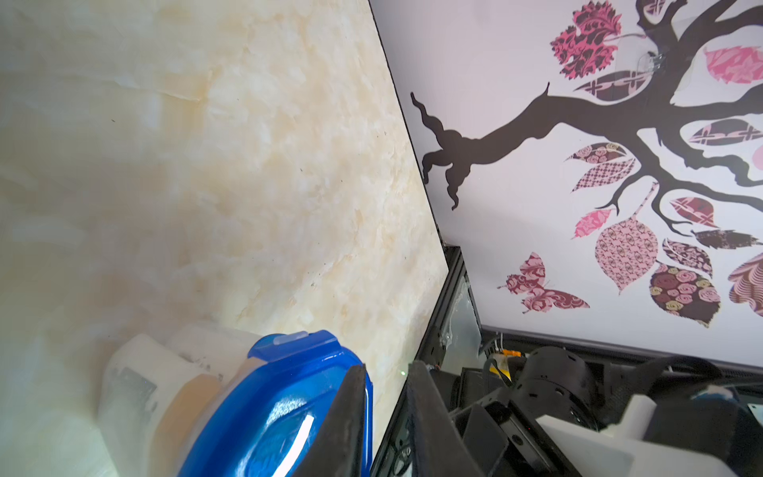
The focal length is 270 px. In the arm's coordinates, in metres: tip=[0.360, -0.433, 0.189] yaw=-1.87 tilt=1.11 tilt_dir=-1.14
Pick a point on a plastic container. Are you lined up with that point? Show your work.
Plastic container: at (215, 403)
Spot straight below the gripper: (329, 366)
Gap right in the image ≈ -0.036 m
Gap up in the image ≈ -0.005 m
Image right, in the arm's axes = (cos(yaw), sin(yaw)) = (cos(-1.87), sin(-1.87)) = (-0.295, -0.956)
Image up, in the arm's axes = (-sin(yaw), cos(yaw)) = (0.956, -0.295)
Move = gap right × image right + gap up × image up = -0.036 × (-0.295, -0.956) + (-0.005) × (0.956, -0.295) = (0.006, 0.036) m
Target = tip + move = (0.360, -0.433) + (0.006, 0.036) = (0.366, -0.397) m
Length of the move = √(0.006² + 0.036²) = 0.036 m
Lined up (within 0.02 m)? 0.036 ≥ 0.02, so no
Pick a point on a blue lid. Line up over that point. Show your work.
Blue lid: at (258, 434)
Spot straight below the gripper: (329, 366)
Gap right in the image ≈ -0.027 m
Gap up in the image ≈ -0.014 m
Image right, in the arm's axes = (cos(yaw), sin(yaw)) = (cos(-1.87), sin(-1.87)) = (-0.295, -0.956)
Image up, in the arm's axes = (-sin(yaw), cos(yaw)) = (0.956, -0.295)
Move = gap right × image right + gap up × image up = -0.027 × (-0.295, -0.956) + (-0.014) × (0.956, -0.295) = (-0.005, 0.030) m
Target = tip + move = (0.360, -0.433) + (-0.005, 0.030) = (0.355, -0.403) m
Length of the move = √((-0.005)² + 0.030²) = 0.030 m
Lined up already (within 0.02 m)? 0.030 ≥ 0.02, so no
